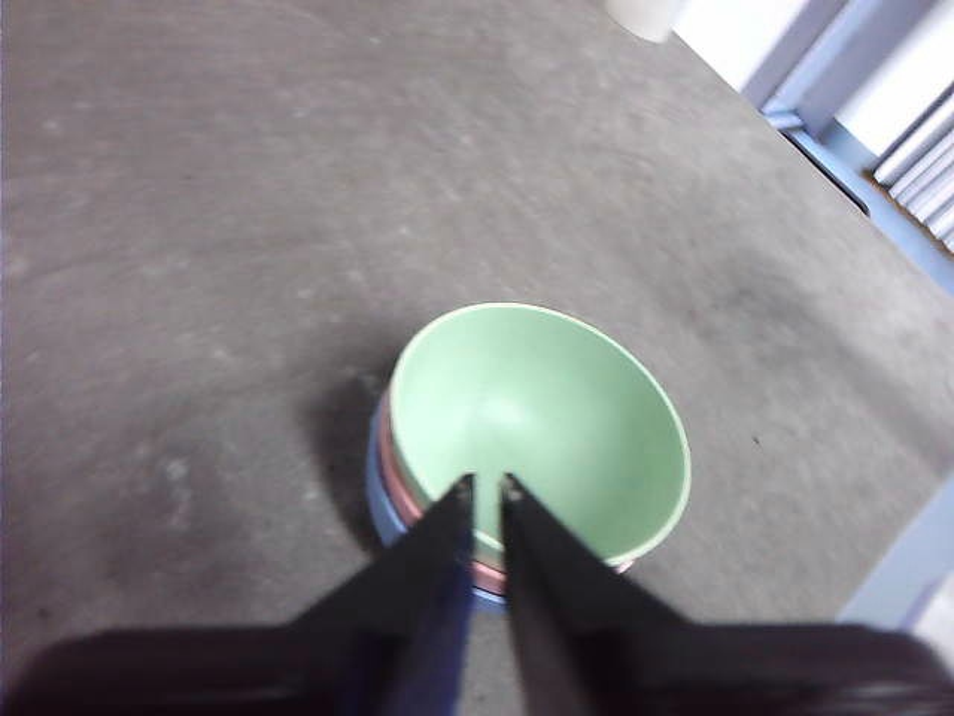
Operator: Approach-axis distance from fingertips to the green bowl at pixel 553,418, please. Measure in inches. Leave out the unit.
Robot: 9.8
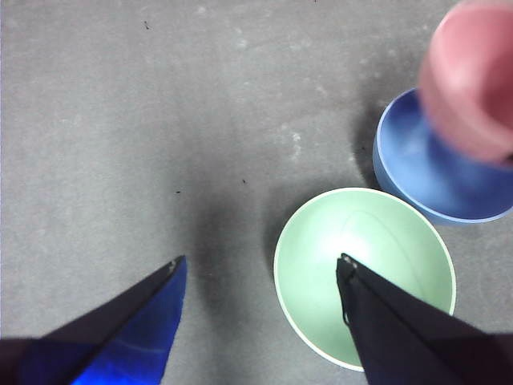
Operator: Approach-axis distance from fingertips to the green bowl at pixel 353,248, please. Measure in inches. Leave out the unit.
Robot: 8.4
